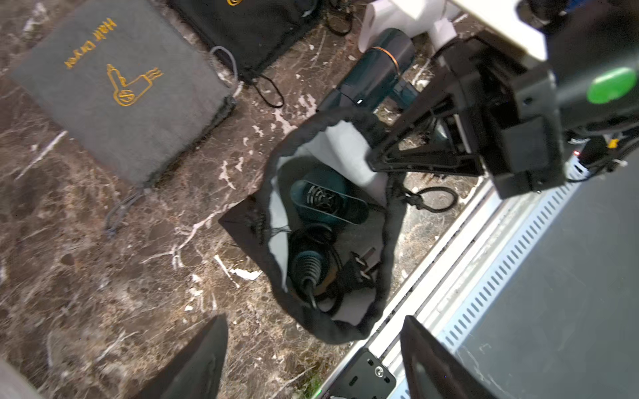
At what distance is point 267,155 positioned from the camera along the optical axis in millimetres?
344

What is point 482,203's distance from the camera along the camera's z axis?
380mm

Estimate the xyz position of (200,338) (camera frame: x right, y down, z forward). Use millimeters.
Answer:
(-39, 45, 77)

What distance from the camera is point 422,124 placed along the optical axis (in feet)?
0.476

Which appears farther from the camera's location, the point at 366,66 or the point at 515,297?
the point at 515,297

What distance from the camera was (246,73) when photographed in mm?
330

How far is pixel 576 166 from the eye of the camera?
0.400m

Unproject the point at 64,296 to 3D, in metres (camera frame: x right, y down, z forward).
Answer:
(-0.334, 0.124, 0.301)

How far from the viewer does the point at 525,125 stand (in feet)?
0.337

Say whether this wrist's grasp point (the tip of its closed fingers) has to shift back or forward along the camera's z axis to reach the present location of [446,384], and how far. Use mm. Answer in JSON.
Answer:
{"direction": "back", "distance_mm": 31}

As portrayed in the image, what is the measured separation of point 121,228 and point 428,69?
21.00 inches

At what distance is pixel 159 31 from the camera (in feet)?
1.070

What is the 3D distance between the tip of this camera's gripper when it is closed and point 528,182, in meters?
0.133

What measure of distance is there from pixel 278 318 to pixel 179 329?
5.38 inches

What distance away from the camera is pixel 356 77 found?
308mm

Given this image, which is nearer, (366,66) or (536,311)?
(366,66)

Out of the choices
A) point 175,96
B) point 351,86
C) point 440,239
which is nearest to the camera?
point 351,86

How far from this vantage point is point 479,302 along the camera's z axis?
0.366 metres

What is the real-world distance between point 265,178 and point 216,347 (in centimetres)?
7.6

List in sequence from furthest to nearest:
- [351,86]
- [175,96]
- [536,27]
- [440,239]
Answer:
[440,239], [175,96], [351,86], [536,27]

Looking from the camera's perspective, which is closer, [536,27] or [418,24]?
[536,27]

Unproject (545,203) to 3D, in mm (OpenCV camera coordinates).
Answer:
(409, 7, 390)

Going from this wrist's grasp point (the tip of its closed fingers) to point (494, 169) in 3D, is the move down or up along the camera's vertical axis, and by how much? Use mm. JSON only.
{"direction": "up", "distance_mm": 66}

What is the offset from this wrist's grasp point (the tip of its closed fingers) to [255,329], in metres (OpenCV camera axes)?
(-0.083, 0.127, 0.230)

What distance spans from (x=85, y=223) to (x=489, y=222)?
2.034 feet

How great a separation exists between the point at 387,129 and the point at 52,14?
501 millimetres

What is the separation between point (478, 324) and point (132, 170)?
561mm
